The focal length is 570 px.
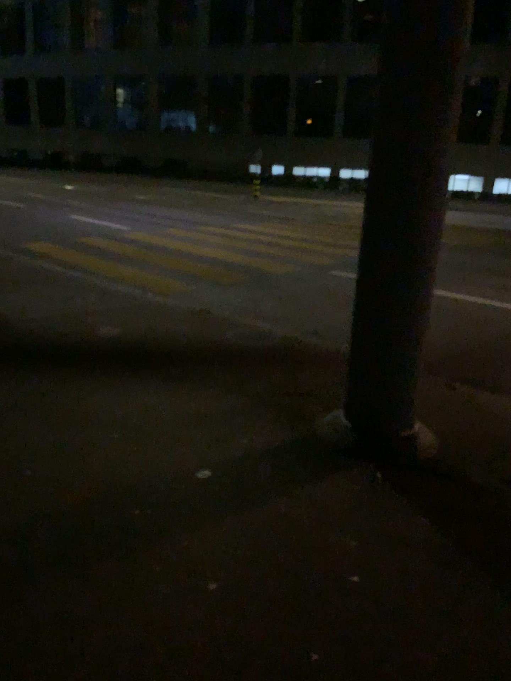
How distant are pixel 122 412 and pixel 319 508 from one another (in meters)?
1.47

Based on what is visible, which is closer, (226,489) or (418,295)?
(226,489)

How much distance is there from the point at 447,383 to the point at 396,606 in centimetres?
260

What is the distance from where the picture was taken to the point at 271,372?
4250mm

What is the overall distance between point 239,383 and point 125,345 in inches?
47.7

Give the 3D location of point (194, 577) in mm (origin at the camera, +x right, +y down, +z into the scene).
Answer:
(-220, 894, 2096)

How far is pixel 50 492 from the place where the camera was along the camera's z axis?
8.53 feet

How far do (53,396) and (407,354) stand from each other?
2.23 m

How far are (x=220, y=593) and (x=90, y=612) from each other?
1.45ft

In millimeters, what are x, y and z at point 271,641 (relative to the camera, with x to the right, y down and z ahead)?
(54, 977, 1817)

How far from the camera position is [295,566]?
2176 mm

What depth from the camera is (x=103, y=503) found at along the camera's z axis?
2.54 metres

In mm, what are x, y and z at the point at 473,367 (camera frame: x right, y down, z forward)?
(1836, 286, 4797)

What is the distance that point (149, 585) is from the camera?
205 cm

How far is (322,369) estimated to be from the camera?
4.36m

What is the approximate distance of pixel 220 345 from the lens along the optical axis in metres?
4.80

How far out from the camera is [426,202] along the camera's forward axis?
2717 mm

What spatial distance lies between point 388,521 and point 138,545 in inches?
41.5

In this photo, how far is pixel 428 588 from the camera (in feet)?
6.77
